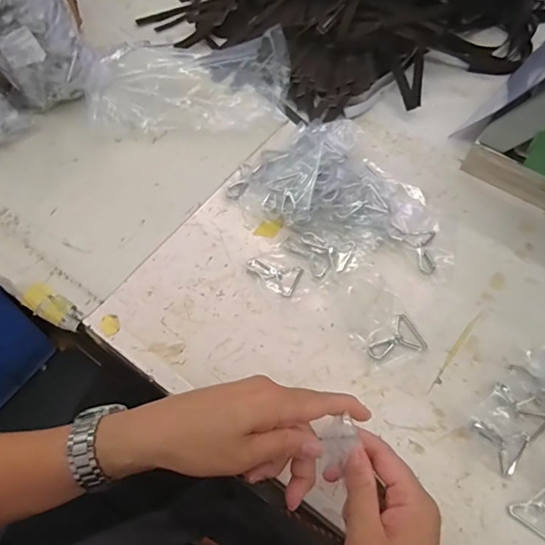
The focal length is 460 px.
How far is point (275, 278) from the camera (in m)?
0.542
